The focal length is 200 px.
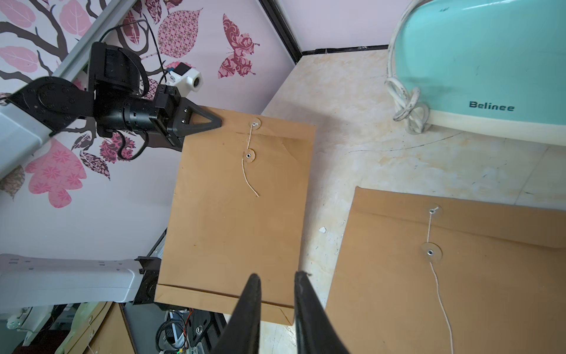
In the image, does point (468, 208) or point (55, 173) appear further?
point (55, 173)

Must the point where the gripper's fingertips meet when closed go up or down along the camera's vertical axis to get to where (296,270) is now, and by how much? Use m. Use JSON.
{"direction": "down", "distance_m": 0.103}

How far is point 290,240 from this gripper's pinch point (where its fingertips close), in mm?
244

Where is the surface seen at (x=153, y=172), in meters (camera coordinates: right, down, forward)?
(-0.400, 0.006, 0.648)

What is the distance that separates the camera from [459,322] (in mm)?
226

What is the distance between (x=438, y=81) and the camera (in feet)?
0.92

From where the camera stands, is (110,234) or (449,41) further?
(110,234)

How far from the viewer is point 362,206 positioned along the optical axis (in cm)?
35.4

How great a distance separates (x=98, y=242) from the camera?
0.62m

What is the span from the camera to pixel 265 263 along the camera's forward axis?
0.32m

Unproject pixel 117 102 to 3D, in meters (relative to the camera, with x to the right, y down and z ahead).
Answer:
(-0.251, -0.101, 0.314)

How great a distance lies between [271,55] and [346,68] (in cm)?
31.5

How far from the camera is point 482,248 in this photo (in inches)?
9.60

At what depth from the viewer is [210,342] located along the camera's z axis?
39.6 cm

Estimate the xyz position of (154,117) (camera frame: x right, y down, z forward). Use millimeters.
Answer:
(-187, -75, 306)

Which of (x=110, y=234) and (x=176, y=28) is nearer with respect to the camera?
(x=176, y=28)

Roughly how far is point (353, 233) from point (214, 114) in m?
0.31

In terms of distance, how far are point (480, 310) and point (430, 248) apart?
70 mm

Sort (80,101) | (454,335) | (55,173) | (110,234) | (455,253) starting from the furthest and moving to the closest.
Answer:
(110,234) > (55,173) > (80,101) > (455,253) > (454,335)

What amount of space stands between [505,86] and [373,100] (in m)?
0.24

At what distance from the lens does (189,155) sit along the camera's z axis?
0.34 meters

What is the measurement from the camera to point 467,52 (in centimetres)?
23.4

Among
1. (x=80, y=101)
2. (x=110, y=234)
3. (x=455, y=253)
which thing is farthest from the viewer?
(x=110, y=234)

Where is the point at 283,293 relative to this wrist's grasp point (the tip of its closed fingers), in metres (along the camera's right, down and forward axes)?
(0.011, 0.135, 0.225)

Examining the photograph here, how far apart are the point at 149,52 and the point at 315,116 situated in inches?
19.15

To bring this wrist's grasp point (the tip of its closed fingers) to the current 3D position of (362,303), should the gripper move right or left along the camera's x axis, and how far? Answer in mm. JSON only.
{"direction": "right", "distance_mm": 125}

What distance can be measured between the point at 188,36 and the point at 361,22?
49.2 cm
